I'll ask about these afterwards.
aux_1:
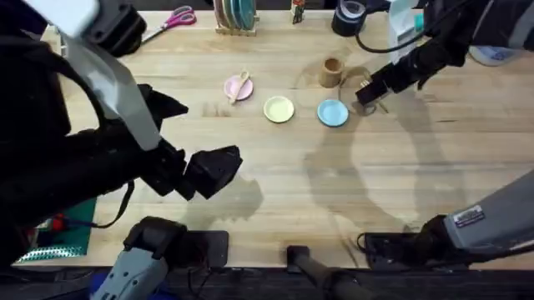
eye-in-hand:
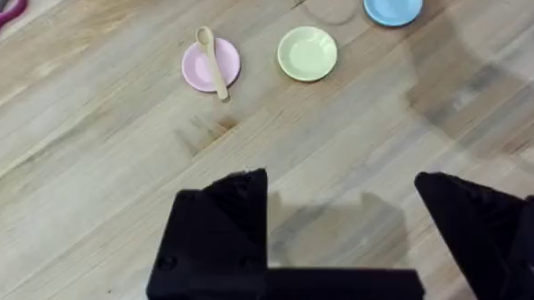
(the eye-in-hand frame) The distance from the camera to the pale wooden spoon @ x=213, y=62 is 451 mm.
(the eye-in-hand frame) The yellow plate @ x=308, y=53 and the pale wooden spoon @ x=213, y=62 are 130 mm apart.
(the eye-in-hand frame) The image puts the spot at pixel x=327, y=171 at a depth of 414 mm.
